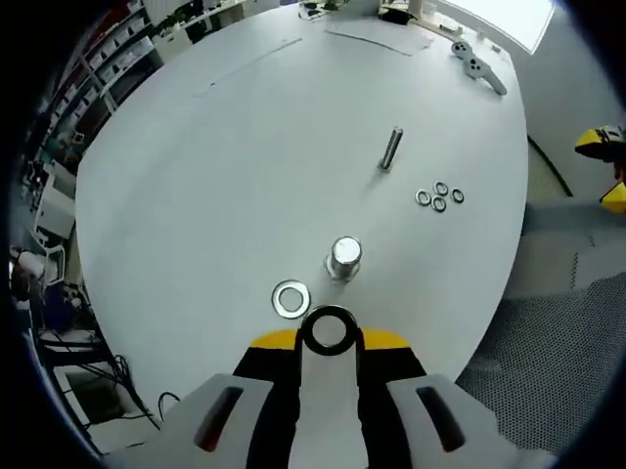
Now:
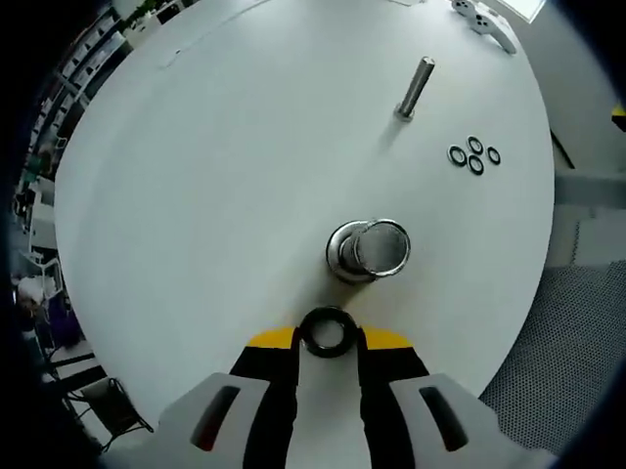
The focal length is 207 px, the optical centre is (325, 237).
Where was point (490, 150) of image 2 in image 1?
[455, 192]
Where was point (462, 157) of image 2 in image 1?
[427, 199]
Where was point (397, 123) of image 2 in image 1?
[378, 173]
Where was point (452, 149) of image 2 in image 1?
[419, 193]
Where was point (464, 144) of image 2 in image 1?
[430, 188]
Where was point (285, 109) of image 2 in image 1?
[298, 159]
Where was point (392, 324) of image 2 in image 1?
[362, 319]
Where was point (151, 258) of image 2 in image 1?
[184, 256]
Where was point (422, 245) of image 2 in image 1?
[387, 263]
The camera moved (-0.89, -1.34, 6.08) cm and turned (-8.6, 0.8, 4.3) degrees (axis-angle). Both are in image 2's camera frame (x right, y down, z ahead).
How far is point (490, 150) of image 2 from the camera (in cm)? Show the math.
Same point in image 1: (455, 192)
Lens distortion: too large to triangulate
Depth: about 13.3 cm
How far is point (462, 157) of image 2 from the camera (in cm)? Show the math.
Same point in image 1: (427, 199)
Lens distortion: too large to triangulate
Depth: about 13.2 cm
